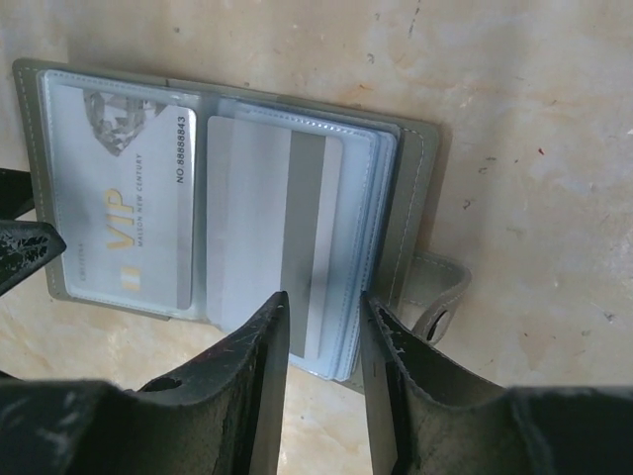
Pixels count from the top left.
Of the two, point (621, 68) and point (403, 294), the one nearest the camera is point (621, 68).
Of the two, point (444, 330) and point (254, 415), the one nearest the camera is point (254, 415).
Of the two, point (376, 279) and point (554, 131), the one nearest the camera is point (554, 131).
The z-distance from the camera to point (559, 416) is 3.1 centimeters.
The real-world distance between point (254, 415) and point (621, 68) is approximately 12.3 centimeters.
